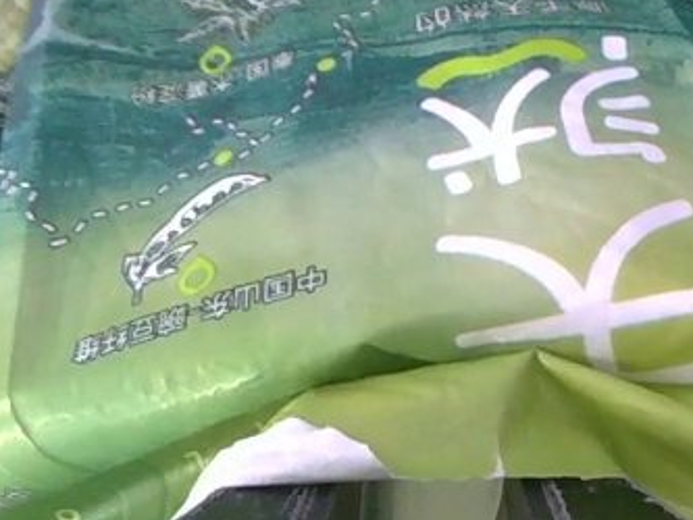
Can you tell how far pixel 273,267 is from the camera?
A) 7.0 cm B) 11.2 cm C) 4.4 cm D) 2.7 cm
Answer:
B
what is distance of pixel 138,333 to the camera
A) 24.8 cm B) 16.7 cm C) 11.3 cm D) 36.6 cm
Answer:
C
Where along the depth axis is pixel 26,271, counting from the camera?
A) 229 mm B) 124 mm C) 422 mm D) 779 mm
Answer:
B
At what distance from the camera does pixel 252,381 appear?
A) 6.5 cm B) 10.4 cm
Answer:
B
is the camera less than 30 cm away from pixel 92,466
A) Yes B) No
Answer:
A
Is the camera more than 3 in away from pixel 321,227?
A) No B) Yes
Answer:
B
